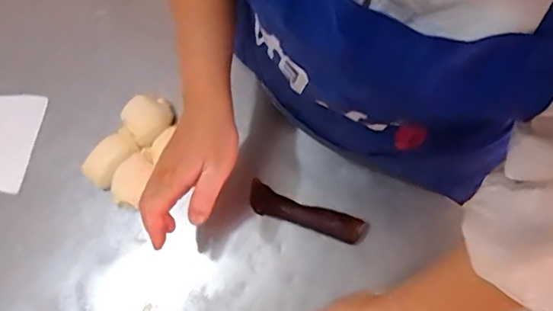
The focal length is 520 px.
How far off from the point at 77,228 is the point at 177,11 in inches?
12.03

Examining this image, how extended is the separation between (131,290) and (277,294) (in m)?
0.176

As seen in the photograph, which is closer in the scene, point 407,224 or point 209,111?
point 209,111

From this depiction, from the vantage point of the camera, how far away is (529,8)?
0.231m

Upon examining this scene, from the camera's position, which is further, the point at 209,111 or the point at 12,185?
the point at 12,185

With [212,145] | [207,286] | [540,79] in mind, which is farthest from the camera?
[207,286]

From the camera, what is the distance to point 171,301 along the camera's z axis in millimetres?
615

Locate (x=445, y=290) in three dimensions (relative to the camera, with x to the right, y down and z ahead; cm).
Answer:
(15.7, 12.5, 48.2)

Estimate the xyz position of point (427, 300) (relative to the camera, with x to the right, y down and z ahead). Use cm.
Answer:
(14.4, 13.8, 49.4)

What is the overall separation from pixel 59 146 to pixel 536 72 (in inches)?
23.31

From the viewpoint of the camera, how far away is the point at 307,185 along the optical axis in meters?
0.637

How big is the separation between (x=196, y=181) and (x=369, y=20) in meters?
0.290

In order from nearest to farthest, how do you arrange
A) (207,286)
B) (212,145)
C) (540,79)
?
(540,79) → (212,145) → (207,286)

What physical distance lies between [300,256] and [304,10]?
37.5cm

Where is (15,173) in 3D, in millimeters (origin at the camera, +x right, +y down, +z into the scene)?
(-332, 23, 661)

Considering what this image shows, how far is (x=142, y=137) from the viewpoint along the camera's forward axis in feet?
2.107

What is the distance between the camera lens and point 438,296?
1.596 ft

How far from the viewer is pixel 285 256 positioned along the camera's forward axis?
60.8 centimetres

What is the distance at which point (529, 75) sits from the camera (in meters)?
0.260

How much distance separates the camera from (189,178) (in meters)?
0.492

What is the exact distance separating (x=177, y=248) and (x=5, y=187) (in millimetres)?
240

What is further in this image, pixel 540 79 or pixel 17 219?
pixel 17 219

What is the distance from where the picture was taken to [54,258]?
628 mm
